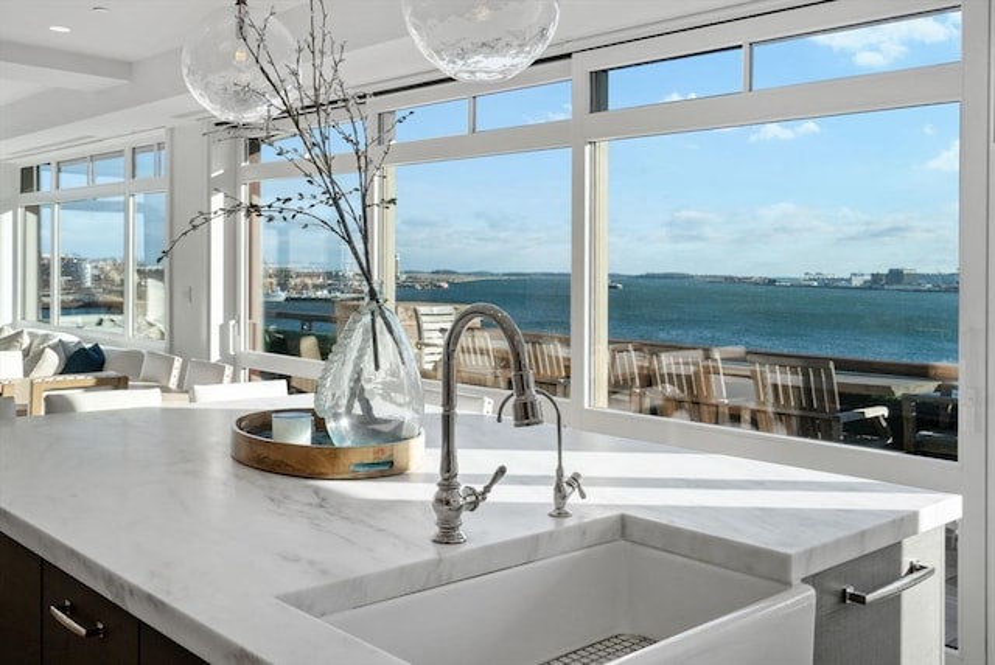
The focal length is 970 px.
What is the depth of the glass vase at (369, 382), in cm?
208.6
